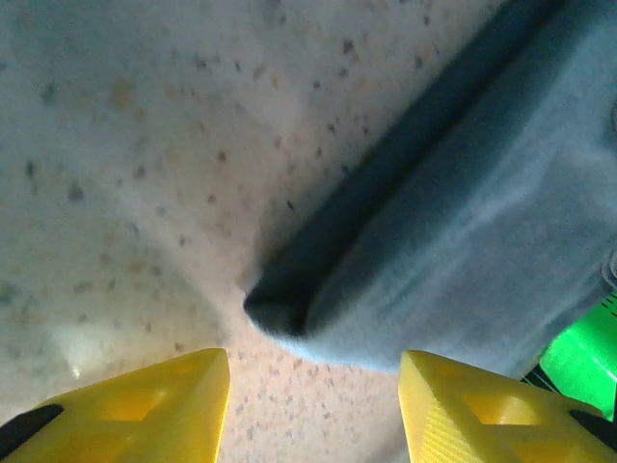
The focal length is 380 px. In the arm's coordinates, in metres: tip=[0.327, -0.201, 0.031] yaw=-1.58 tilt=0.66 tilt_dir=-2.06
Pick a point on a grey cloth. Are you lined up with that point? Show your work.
Grey cloth: pixel (489, 253)
Going straight down, the gripper lands at: (276, 318)
Error right in the picture ≈ 0.070 m
Error up in the picture ≈ -0.001 m
Picture right, in the arm's axes = (cos(yaw), sin(yaw)) = (cos(-1.58), sin(-1.58)) = (-0.009, -1.000)
Picture up, in the arm's axes = (-sin(yaw), cos(yaw)) = (1.000, -0.009)
Move = error right × picture right + error up × picture up = 0.070 × (-0.009, -1.000) + (-0.001) × (1.000, -0.009) = (-0.002, -0.070) m
Target = tip + move = (0.327, -0.201) + (-0.002, -0.070) = (0.325, -0.271) m
Length of the move = √((-0.002)² + (-0.070)²) = 0.070 m
Lined up (within 0.02 m)? 0.070 ≥ 0.02, so no
